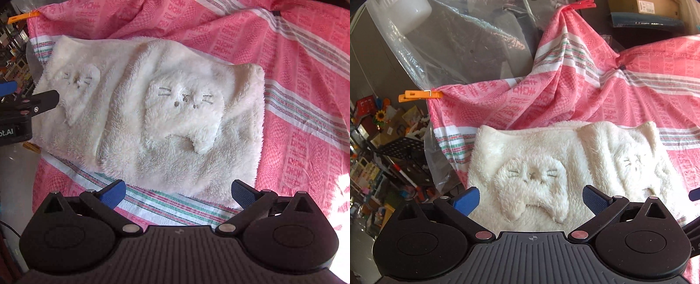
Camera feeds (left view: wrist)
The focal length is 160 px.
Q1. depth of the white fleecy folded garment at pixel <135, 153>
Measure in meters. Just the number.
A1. 0.186

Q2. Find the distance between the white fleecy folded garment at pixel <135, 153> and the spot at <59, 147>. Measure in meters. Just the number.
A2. 0.124

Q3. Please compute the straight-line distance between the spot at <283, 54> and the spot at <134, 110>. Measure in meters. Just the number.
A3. 0.354

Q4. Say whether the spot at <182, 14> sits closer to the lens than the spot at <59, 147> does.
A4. no

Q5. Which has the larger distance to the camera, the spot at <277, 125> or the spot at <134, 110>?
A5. spot at <277, 125>

